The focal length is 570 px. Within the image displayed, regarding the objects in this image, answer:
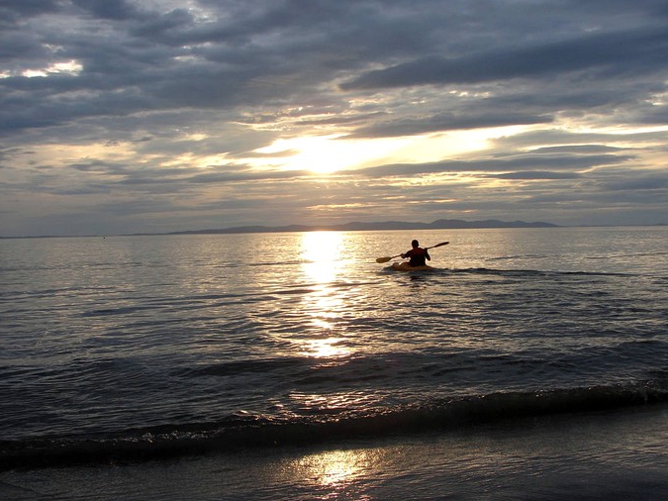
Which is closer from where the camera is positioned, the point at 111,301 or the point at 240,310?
the point at 240,310

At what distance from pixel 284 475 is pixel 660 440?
14.8ft

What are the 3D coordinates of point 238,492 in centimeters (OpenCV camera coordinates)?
(-96, 241, 565)

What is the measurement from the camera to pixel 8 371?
37.7 ft

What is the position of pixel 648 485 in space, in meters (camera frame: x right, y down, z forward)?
(3.06, 2.29, 5.52)

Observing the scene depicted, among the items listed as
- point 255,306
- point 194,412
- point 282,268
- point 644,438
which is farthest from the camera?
point 282,268

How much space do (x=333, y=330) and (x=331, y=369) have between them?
473cm

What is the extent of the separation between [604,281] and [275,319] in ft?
58.1

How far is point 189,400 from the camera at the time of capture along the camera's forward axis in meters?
9.09

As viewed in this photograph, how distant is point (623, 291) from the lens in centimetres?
2327

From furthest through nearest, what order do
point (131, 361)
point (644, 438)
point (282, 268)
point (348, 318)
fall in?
point (282, 268), point (348, 318), point (131, 361), point (644, 438)

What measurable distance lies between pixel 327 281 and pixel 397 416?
24371 mm

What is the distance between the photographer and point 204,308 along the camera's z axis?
2153 cm

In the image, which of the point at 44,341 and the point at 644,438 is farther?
the point at 44,341

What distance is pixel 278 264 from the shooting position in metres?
50.9

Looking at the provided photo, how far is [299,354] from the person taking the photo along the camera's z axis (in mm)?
12460

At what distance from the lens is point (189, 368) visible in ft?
37.3

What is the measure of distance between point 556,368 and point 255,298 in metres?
15.8

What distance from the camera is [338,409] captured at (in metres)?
8.34

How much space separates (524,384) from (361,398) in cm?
285

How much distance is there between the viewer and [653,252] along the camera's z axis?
5313 centimetres

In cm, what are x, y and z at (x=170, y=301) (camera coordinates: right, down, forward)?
(-694, 217, 2409)

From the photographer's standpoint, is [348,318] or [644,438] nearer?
[644,438]
